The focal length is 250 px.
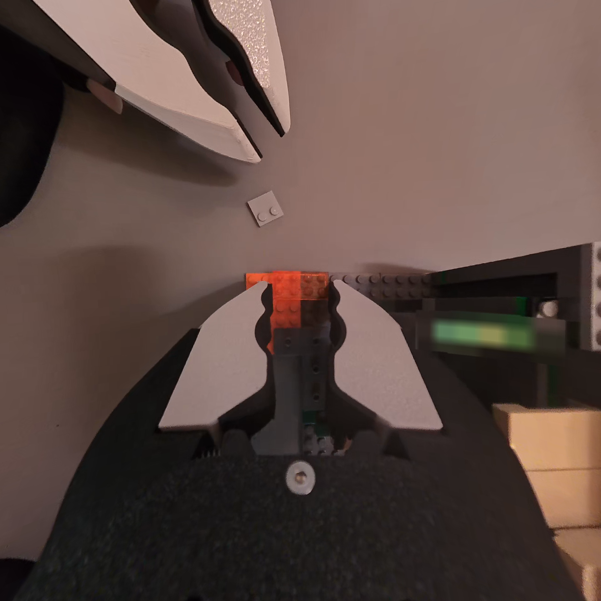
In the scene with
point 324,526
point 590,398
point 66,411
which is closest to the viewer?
point 324,526

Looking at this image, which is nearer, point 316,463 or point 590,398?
point 316,463

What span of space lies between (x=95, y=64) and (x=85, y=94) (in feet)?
0.310

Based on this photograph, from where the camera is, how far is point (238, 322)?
3.81 inches

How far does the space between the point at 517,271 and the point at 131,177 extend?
0.199 m

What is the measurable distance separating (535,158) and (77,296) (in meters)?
0.293

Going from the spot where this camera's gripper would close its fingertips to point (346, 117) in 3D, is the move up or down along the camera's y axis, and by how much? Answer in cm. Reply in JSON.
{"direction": "up", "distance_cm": 10.3}

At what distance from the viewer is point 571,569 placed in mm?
62

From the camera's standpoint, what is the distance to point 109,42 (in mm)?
81

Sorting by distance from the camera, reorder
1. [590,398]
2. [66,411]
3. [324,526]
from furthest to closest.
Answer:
1. [66,411]
2. [590,398]
3. [324,526]

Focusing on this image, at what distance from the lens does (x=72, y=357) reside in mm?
145

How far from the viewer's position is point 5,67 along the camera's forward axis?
12.7 centimetres

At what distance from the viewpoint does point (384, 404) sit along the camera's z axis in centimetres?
6.8

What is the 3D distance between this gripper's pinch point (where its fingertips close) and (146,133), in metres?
0.127

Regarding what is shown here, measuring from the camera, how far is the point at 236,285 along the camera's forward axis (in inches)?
5.94

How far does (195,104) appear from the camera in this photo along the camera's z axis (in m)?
0.095

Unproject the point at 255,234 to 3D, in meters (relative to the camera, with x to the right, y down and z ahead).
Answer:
(-0.027, -0.040, 0.152)

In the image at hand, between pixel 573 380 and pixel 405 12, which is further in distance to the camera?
pixel 405 12

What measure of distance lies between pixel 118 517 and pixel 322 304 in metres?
0.120

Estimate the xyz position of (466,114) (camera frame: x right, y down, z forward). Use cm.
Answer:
(10.4, -11.7, 15.8)

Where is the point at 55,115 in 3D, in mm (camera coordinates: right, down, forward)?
(-137, -103, 141)

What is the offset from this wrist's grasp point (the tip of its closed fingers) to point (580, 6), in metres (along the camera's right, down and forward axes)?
(0.179, -0.180, 0.018)

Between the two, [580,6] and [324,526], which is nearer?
[324,526]

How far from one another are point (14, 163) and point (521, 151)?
29.2 cm

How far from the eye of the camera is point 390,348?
8.5 cm

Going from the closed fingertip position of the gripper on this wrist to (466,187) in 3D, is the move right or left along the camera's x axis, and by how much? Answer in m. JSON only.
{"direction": "right", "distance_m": 0.104}

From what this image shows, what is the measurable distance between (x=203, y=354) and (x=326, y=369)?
3.31 inches
